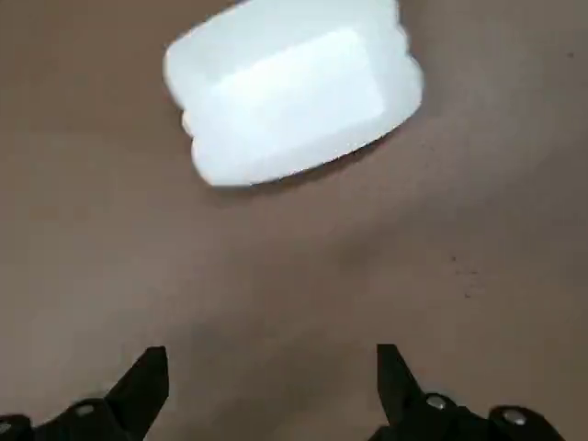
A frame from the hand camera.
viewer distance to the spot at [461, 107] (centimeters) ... 24
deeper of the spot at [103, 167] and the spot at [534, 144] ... spot at [103, 167]
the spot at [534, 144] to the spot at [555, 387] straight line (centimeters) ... 17
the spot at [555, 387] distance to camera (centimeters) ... 24
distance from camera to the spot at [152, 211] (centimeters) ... 28
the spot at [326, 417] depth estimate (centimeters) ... 27
